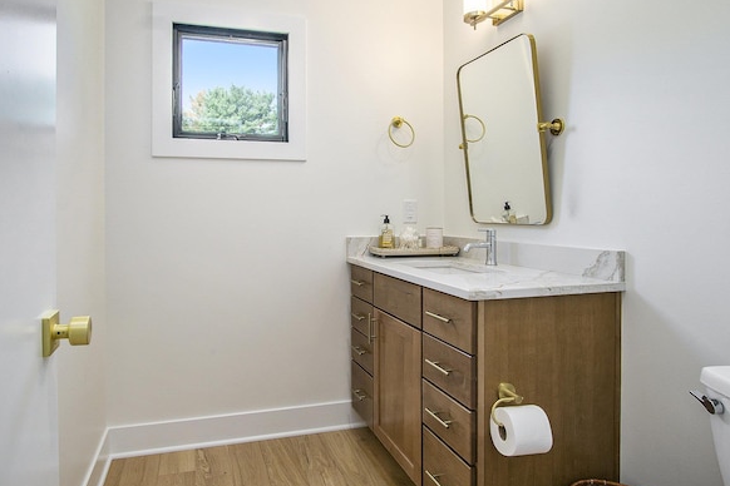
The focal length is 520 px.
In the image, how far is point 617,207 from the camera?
165 cm

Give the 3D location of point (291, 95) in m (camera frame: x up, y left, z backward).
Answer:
(0.74, 0.37, -2.61)

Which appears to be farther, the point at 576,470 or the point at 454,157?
the point at 454,157

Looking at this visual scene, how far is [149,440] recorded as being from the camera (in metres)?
2.45

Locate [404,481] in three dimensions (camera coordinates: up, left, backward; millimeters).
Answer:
(-980, -163, -2129)

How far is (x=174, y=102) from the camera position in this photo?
8.14ft

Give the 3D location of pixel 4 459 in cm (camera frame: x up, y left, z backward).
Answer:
(-23, 39, -57)

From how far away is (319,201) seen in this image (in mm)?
2661

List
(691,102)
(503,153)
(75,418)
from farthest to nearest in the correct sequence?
(503,153) > (75,418) > (691,102)

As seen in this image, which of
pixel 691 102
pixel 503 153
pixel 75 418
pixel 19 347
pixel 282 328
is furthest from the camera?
pixel 282 328

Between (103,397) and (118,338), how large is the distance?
0.86ft

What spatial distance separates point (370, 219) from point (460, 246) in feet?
1.62

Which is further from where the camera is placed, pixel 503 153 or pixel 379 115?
pixel 379 115

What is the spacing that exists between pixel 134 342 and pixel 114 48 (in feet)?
4.44

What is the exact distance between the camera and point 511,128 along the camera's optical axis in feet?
6.95

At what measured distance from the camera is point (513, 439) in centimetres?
134

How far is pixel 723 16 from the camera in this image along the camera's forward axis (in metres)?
1.30

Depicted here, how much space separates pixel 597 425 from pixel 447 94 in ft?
6.10

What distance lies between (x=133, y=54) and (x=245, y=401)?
1.72 m

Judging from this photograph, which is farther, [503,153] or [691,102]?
[503,153]

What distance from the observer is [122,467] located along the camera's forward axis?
230 centimetres

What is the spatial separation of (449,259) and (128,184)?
1559 millimetres

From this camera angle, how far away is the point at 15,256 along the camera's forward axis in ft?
2.01
